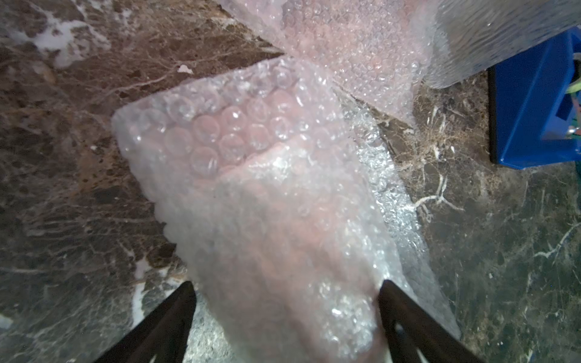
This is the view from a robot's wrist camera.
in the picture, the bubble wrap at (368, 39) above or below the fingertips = above
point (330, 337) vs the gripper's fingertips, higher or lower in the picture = lower
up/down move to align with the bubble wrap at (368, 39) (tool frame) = up 10.9 centimetres
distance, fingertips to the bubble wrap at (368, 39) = 21.3 centimetres
